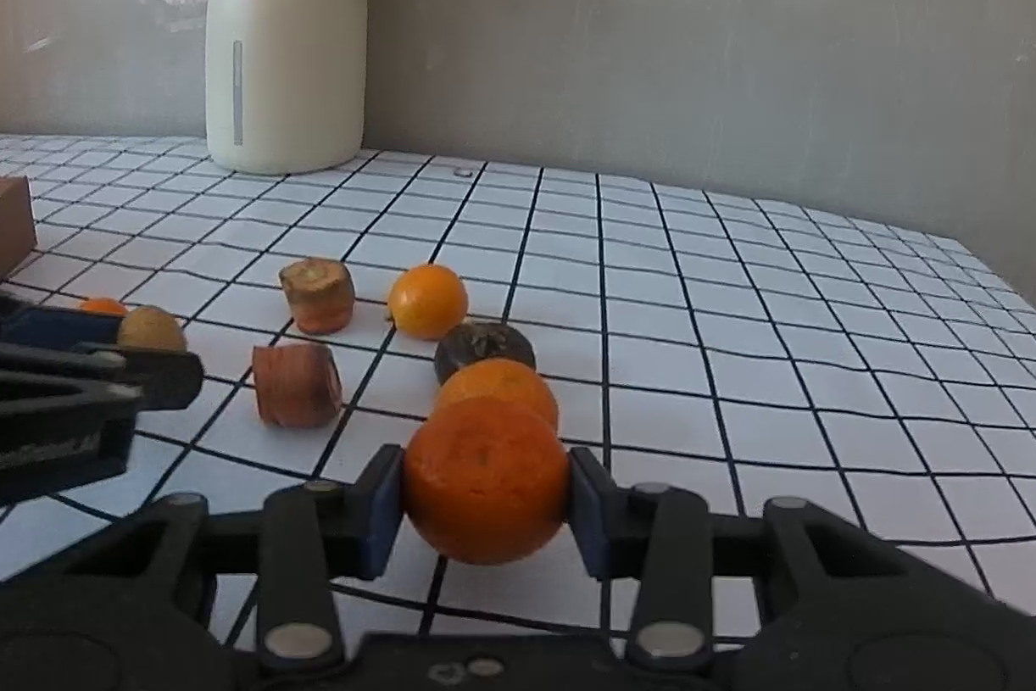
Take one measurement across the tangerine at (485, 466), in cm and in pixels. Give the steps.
Actual size ≈ 3.7 cm
Opposite edges: (485, 397), (485, 565)
Size in the image = 565 - 397 = 168 px
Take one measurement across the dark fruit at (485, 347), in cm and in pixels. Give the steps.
Actual size ≈ 3.7 cm
Opposite edges: (434, 356), (528, 340)
Size in the image = √((528 - 434)² + (356 - 340)²) = 95 px
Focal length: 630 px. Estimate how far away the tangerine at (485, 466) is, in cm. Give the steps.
Depth = focal length · actual size / size in the image = 630 · 3.7 / 168 = 13.9 cm
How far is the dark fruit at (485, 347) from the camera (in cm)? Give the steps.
Depth = focal length · actual size / size in the image = 630 · 3.7 / 95 = 24.5 cm
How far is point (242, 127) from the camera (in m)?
0.45
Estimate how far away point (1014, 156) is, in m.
0.47
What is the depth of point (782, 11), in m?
0.46
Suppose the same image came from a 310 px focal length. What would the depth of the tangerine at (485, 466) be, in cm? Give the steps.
Depth = focal length · actual size / size in the image = 310 · 3.7 / 168 = 6.8 cm
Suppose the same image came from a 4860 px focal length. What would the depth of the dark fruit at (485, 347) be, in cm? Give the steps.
Depth = focal length · actual size / size in the image = 4860 · 3.7 / 95 = 189.3 cm
